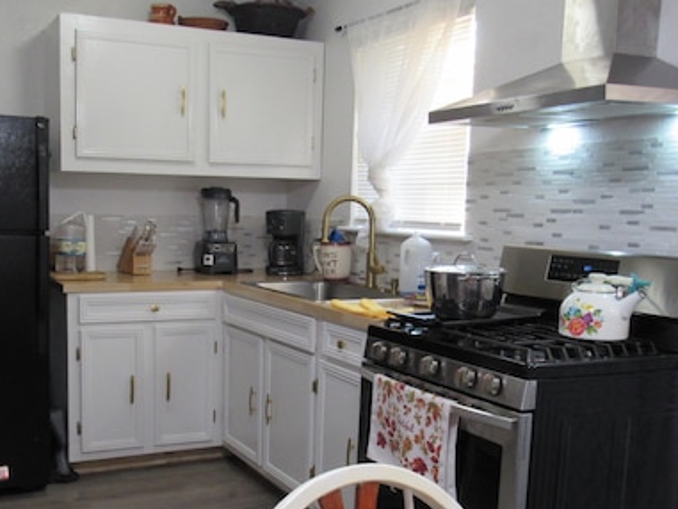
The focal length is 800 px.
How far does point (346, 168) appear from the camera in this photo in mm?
3990

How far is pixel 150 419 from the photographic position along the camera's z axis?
3.62 meters

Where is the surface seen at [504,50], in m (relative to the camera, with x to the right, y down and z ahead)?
(0.60, -0.74, 3.03)

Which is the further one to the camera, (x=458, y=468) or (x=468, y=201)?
(x=468, y=201)

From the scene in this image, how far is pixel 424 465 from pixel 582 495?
0.41 m

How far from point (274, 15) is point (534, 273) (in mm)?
2043

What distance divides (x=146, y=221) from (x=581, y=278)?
7.65 ft

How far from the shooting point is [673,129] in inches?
94.8

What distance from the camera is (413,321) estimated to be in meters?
2.46

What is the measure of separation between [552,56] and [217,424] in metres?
2.20

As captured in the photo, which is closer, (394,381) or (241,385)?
(394,381)

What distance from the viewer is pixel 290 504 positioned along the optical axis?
108 centimetres

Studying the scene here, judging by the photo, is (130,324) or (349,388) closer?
(349,388)

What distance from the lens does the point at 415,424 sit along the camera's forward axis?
224 cm

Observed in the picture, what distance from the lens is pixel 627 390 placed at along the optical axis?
6.99 ft

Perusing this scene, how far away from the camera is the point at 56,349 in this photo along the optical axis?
3915mm

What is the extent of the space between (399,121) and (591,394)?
173 centimetres

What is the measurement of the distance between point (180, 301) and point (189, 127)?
33.4 inches

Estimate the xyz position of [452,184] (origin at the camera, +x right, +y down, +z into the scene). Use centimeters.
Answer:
(46, -28, 336)

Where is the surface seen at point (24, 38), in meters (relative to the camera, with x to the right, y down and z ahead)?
(-1.51, -1.03, 3.79)

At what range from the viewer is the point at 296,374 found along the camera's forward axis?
3179mm

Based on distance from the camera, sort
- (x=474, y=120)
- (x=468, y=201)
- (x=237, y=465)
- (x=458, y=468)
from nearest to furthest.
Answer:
(x=458, y=468)
(x=474, y=120)
(x=468, y=201)
(x=237, y=465)

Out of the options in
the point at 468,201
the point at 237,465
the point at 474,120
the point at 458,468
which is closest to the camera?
the point at 458,468
